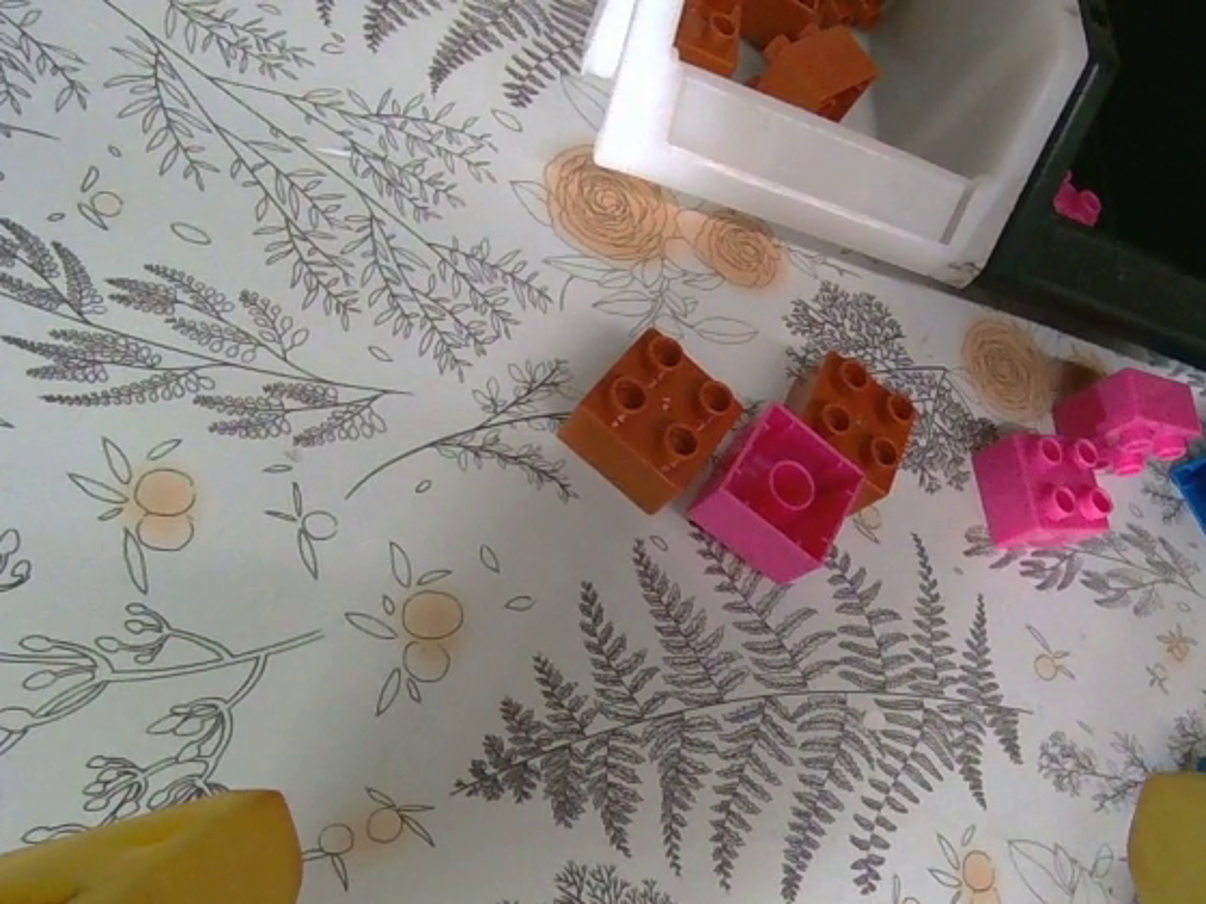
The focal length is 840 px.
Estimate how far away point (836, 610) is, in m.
0.228
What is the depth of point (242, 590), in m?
0.168
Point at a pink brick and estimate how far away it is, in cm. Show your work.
Pixel: (778, 500)
Endpoints: (738, 553), (824, 442)
Size in pixels = sqrt((824 - 738)^2 + (553 - 442)^2) = 140 px
Physical size ≈ 3.6 cm
Depth = focal length * physical size / size in pixels = 840 * 3.6 / 140 = 21.6 cm
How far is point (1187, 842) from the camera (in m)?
0.084
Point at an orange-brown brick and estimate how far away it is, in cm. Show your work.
Pixel: (821, 74)
Endpoints: (767, 45), (867, 86)
Size in pixels = sqrt((867 - 767)^2 + (86 - 45)^2) = 108 px
Physical size ≈ 3.3 cm
Depth = focal length * physical size / size in pixels = 840 * 3.3 / 108 = 25.7 cm
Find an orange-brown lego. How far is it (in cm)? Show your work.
Pixel: (653, 420)
Endpoints: (606, 476), (699, 369)
Size in pixels = sqrt((699 - 606)^2 + (476 - 369)^2) = 142 px
Physical size ≈ 3.5 cm
Depth = focal length * physical size / size in pixels = 840 * 3.5 / 142 = 20.7 cm
